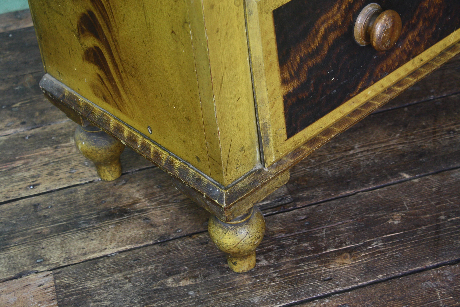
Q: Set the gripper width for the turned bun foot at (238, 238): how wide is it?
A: 3.4 inches
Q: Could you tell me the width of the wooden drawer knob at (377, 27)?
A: 2.3 inches
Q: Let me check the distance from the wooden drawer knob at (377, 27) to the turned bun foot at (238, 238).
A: 14.4 inches
